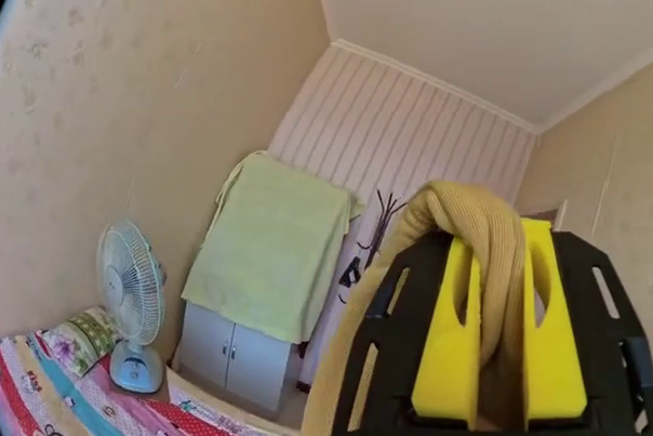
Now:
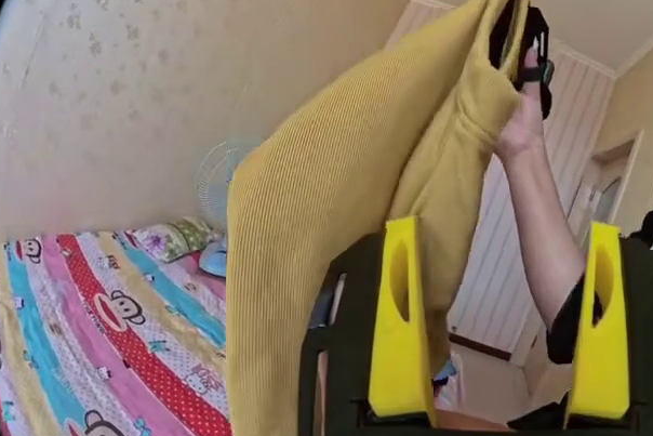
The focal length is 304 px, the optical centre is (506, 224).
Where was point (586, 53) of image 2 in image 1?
[508, 109]
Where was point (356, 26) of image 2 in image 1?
[272, 77]
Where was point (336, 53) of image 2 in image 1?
[249, 109]
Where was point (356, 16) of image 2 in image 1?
[273, 66]
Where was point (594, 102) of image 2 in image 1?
[514, 162]
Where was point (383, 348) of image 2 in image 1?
moved
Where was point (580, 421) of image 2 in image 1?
on the gripper
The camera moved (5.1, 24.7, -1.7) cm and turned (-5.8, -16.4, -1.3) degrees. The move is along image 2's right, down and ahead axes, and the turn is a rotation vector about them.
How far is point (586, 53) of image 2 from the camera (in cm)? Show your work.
Same point in image 1: (508, 109)
Lens distortion: too large to triangulate
Estimated depth ~ 226.2 cm
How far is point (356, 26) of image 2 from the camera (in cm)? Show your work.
Same point in image 1: (272, 77)
Lens distortion: too large to triangulate
Estimated depth ~ 154.7 cm
